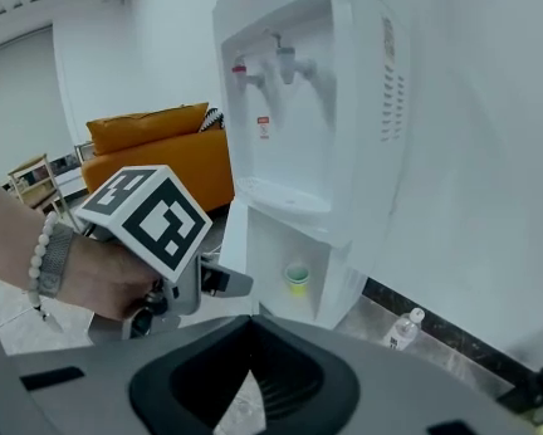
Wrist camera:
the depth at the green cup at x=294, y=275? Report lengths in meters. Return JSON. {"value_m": 0.566}
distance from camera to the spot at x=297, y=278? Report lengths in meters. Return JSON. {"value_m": 0.562}
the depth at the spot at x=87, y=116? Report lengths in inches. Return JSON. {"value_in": 65.1}
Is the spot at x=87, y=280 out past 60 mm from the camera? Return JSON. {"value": true}
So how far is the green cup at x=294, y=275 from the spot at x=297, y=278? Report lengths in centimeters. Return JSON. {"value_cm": 1.1}
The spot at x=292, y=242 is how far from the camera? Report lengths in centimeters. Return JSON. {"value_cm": 55.6}
